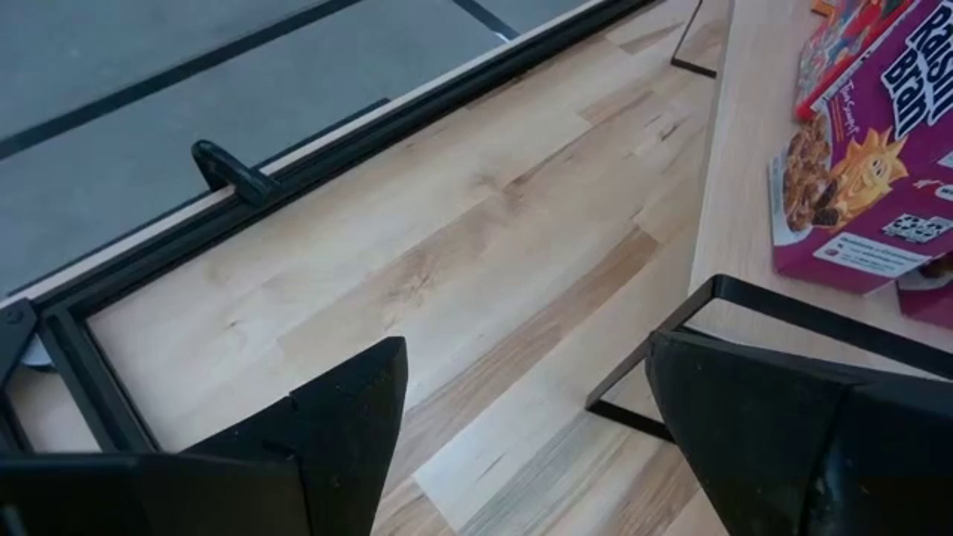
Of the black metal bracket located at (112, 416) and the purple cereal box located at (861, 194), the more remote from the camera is the black metal bracket.
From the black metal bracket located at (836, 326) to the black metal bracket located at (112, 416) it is 14.3 inches.
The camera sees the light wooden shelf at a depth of 10.8 inches.
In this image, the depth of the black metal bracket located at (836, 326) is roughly 7.0 inches.
